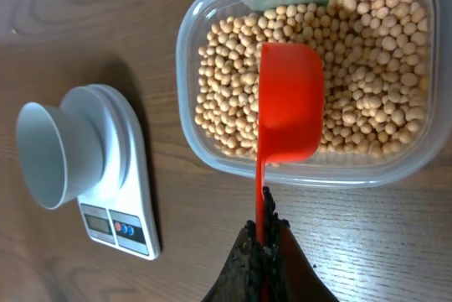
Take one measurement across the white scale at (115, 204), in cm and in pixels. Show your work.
Physical span ≈ 22.0 cm
Edge pixels: (94, 85), (125, 252)
Apparent span = √((125 - 94)² + (252 - 85)²) = 170 px
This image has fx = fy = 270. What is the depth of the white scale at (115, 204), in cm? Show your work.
Depth = focal length · physical span / apparent span = 270 · 22.0 / 170 = 34.9 cm
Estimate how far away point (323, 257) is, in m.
0.231
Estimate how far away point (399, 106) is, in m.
0.146
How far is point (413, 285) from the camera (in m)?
0.196
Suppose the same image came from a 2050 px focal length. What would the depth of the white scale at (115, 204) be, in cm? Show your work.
Depth = focal length · physical span / apparent span = 2050 · 22.0 / 170 = 265.3 cm
